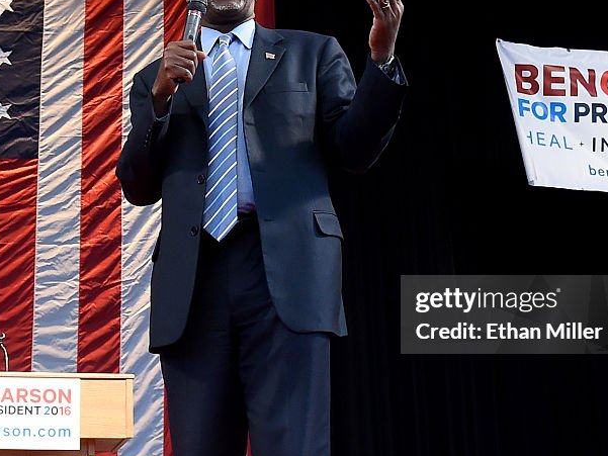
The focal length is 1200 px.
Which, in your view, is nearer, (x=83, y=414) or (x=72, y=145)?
(x=83, y=414)

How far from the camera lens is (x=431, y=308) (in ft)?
16.5

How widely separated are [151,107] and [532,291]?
333 centimetres

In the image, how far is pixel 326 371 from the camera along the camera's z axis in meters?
1.97

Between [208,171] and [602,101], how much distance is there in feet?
10.9

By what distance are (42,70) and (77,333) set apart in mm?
1062

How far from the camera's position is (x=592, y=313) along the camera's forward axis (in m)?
5.18

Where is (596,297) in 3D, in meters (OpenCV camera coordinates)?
(1.27, 0.30, 5.20)

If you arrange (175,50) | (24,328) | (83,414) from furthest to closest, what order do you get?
(24,328)
(83,414)
(175,50)

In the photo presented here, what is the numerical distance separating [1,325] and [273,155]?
2.66 metres

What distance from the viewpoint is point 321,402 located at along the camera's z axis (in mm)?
1943

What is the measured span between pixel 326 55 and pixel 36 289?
8.39 ft

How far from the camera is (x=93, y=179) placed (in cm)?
461

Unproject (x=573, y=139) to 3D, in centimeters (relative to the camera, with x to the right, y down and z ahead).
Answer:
(112, -37, 497)

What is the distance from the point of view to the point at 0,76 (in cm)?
470

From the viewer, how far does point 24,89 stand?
15.4 ft

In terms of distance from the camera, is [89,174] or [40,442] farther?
[89,174]

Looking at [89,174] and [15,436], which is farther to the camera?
[89,174]

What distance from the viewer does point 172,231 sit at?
6.68 feet

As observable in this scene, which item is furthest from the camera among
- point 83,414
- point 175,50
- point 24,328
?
point 24,328

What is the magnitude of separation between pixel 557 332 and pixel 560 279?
231mm

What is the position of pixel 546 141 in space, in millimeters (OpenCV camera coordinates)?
(1003, -359, 4937)

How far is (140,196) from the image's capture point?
220cm
